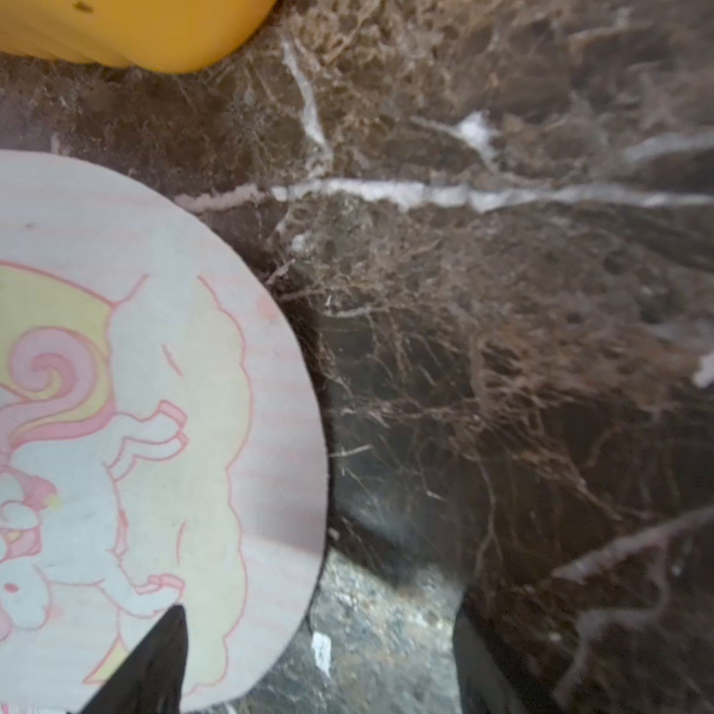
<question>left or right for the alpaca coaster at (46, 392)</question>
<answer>left</answer>
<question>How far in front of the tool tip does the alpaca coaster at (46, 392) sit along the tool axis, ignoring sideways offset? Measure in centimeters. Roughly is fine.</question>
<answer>4</answer>
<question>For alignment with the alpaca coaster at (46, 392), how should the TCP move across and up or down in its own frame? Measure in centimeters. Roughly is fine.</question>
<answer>left: 8 and up: 3</answer>
